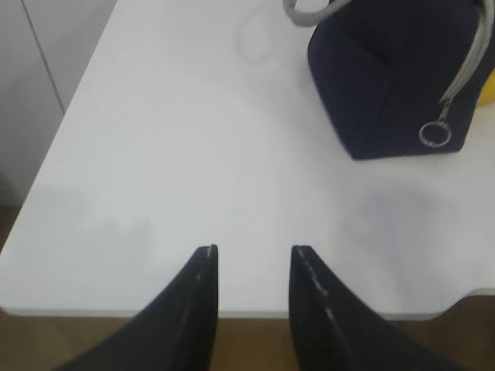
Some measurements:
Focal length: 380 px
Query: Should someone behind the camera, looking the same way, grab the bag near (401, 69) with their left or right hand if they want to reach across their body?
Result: Left.
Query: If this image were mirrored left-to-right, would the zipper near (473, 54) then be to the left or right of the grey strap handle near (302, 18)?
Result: Left.
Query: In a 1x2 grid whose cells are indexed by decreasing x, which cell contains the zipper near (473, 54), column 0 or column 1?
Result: Column 0.
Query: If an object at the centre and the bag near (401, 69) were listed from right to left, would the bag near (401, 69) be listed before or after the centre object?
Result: Before.
